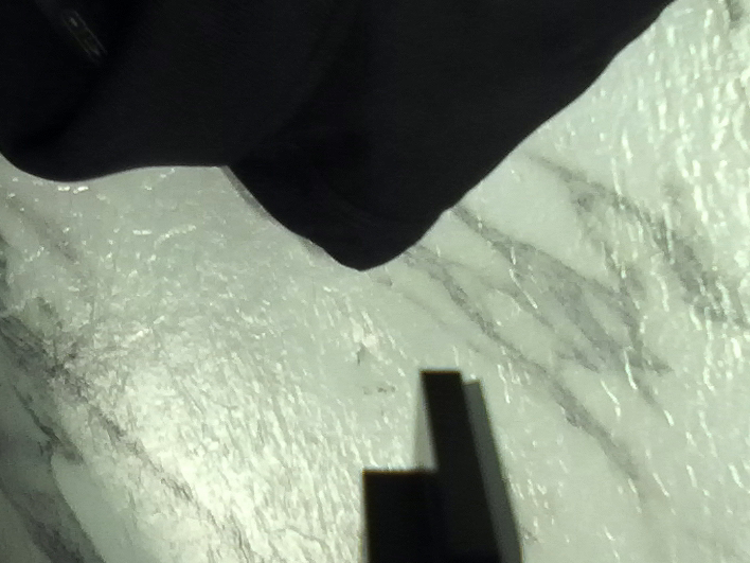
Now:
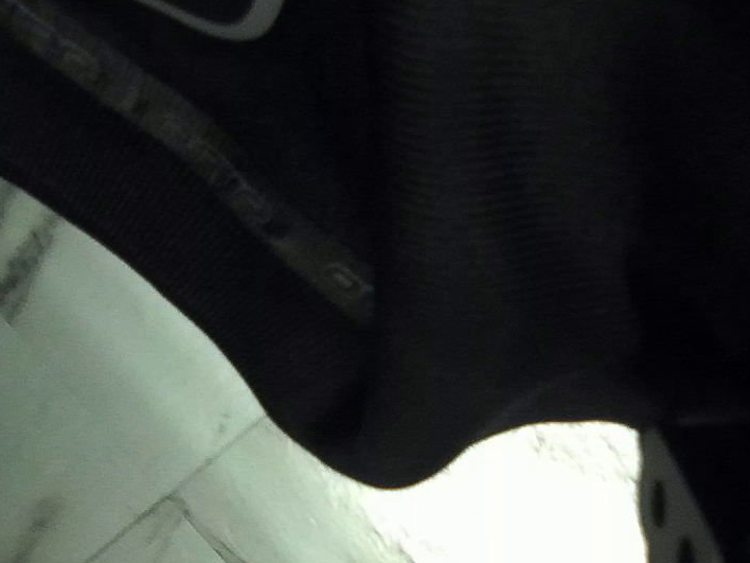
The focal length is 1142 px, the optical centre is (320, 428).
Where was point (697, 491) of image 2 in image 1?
on the gripper
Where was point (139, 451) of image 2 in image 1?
out of view
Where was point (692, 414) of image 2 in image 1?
on the gripper
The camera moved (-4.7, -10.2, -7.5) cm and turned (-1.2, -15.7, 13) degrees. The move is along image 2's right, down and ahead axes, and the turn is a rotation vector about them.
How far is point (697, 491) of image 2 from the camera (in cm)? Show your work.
Match in image 1: it moves with the camera, so can't triangulate
Depth by eye: about 12.7 cm
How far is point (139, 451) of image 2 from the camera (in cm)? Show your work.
Match in image 1: out of view, so can't triangulate
Depth by eye: about 44.2 cm
